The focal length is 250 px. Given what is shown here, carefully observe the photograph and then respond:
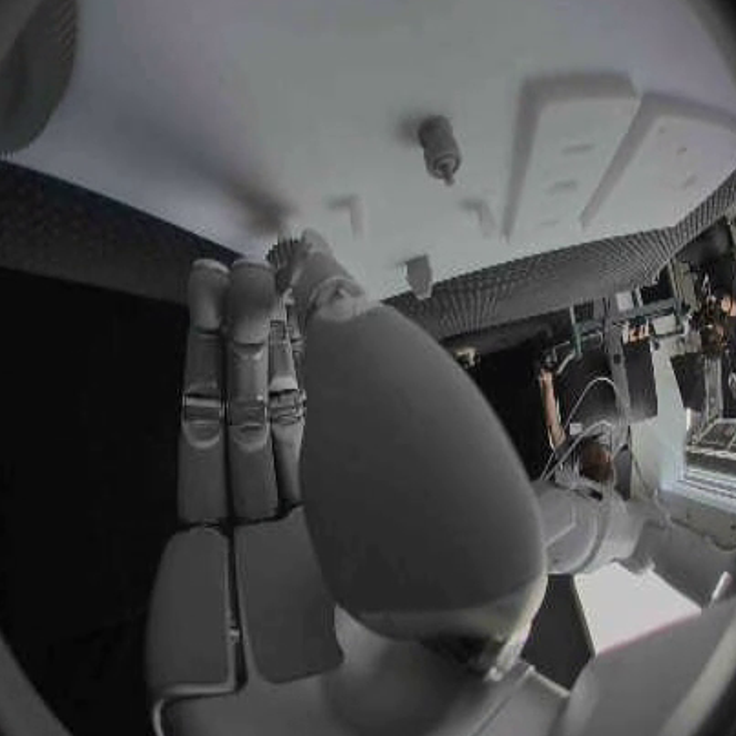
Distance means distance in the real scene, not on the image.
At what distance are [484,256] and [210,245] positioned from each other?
0.690 feet

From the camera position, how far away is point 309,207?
0.364 feet

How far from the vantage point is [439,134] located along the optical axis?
0.071 metres

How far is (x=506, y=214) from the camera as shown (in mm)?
132

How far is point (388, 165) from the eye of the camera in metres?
0.093

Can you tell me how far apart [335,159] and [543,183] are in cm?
10.7

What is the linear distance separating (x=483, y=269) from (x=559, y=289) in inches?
8.93

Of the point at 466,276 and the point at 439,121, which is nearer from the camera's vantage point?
the point at 439,121

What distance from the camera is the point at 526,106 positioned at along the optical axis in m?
0.060

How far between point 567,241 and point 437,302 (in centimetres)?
17.6

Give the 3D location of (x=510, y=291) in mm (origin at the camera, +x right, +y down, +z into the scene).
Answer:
(206, -86, 315)

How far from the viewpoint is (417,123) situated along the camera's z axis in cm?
7.4

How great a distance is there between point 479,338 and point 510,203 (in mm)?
1263

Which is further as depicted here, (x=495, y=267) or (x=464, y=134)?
(x=495, y=267)

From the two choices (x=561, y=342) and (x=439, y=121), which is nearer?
(x=439, y=121)

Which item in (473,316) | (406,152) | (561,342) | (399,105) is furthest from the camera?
(561,342)

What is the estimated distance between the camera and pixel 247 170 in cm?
8.0

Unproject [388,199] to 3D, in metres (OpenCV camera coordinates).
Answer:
(0.011, -0.069, 0.115)

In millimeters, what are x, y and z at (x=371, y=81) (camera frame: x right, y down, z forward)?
(2, -72, 57)

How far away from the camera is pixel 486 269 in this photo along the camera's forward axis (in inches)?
9.12

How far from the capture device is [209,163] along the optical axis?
0.231 ft

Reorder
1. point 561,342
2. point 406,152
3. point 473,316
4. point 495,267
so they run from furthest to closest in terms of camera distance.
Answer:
1. point 561,342
2. point 473,316
3. point 495,267
4. point 406,152

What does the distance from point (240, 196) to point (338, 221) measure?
0.055m
